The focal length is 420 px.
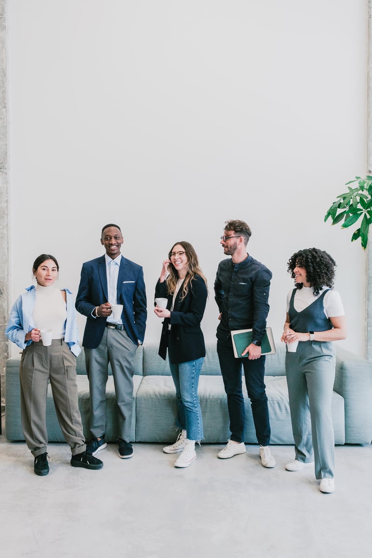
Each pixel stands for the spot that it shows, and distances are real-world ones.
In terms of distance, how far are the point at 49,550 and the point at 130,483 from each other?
72cm

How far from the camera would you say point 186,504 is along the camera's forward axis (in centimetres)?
243

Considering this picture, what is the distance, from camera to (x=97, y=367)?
306 centimetres

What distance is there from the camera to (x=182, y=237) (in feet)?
13.8

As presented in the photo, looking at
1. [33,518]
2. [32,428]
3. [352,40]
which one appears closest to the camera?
[33,518]

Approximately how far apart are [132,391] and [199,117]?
264cm

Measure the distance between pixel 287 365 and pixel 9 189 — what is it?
3129mm

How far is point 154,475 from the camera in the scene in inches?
109

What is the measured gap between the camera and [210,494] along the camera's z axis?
8.36 feet

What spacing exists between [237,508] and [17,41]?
14.6 feet

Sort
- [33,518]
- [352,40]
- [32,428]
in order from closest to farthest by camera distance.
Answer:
[33,518]
[32,428]
[352,40]

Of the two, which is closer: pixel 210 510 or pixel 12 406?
pixel 210 510

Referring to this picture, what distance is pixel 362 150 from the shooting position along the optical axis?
409 cm

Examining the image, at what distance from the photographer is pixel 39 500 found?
2473mm

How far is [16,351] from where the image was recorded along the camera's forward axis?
427cm

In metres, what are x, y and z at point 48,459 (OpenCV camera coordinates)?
(-0.98, 1.29, 3.03)

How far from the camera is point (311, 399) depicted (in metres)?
2.64

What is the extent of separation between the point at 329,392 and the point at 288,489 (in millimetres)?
648

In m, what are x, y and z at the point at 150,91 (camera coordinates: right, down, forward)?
(-0.34, -1.81, 4.11)

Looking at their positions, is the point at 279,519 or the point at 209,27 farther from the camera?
the point at 209,27

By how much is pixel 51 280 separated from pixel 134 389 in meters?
1.16

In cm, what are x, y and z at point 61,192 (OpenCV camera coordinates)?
(-122, -85, 417)

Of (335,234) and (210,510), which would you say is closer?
(210,510)
